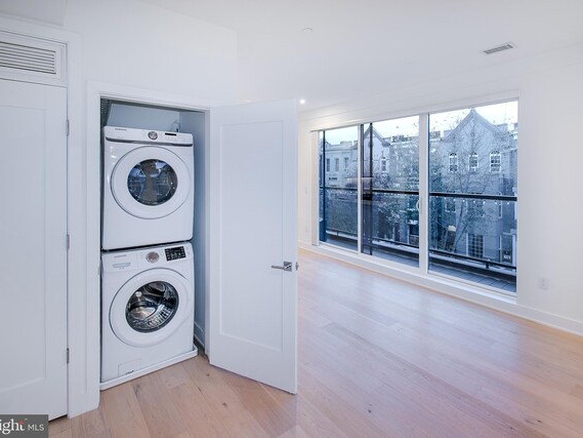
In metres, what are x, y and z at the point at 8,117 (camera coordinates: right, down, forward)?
(-1.51, -0.54, 1.86)

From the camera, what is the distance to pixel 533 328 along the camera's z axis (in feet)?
10.6

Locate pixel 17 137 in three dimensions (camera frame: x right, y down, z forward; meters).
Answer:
(-1.49, -0.44, 1.89)

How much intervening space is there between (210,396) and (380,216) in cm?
395

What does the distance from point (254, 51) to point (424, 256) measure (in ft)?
11.0

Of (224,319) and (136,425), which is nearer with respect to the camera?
(136,425)

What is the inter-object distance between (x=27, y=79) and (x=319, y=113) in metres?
4.90

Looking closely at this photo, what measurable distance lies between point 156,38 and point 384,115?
341cm

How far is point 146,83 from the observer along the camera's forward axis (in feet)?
7.64

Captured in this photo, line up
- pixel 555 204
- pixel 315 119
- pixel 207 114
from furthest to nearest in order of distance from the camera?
pixel 315 119 > pixel 555 204 > pixel 207 114

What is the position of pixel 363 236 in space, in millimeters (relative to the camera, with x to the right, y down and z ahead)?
(1250, 302, 5729)

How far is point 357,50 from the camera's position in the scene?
3.27 m

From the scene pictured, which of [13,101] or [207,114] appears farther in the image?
[207,114]

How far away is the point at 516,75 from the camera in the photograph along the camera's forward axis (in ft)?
11.2

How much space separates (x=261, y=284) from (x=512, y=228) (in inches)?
123

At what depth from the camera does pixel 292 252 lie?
223 centimetres

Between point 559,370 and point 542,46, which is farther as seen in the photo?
point 542,46

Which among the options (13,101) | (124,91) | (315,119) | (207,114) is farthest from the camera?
(315,119)

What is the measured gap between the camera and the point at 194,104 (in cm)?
252

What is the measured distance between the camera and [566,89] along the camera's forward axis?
10.1ft

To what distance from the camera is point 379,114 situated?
494 centimetres

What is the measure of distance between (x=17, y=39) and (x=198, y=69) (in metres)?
1.05

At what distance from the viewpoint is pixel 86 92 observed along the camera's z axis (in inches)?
81.8
